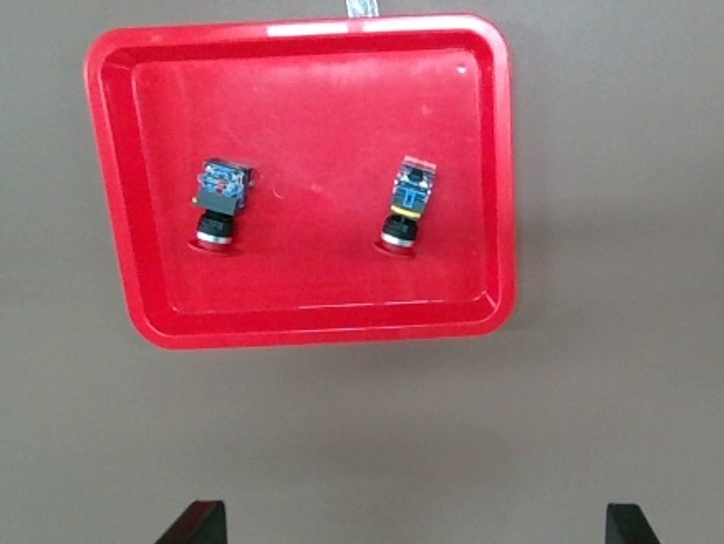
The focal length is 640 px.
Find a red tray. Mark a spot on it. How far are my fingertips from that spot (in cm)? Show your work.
Where the fingertips would meet: pixel (418, 517), depth ≈ 16.4 cm
Red tray: pixel (318, 105), depth ≈ 53.2 cm
Ahead = object depth − fingertip depth = 53.2 − 16.4 = 36.8 cm
Right of the fingertips ≈ -10.6 cm
Down from the fingertips ≈ -20.2 cm
Distance = √(ahead² + right² + down²) = √(36.8² + (-10.6)² + (-20.2)²) = 43.3 cm
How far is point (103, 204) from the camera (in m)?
0.548
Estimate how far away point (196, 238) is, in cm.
54.3
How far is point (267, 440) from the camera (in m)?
0.611
